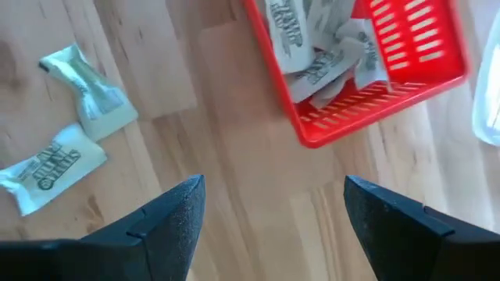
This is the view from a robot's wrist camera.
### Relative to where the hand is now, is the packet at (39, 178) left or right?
left

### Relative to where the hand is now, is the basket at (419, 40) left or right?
right

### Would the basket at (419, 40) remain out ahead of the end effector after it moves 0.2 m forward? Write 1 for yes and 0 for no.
0

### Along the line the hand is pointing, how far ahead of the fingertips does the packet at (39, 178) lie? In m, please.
0.053

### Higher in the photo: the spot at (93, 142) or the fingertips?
the spot at (93, 142)

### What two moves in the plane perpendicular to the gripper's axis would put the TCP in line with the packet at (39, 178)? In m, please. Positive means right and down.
[-0.154, 0.026]

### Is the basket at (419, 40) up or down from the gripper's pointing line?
up

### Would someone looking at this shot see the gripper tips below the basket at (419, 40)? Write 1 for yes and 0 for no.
1

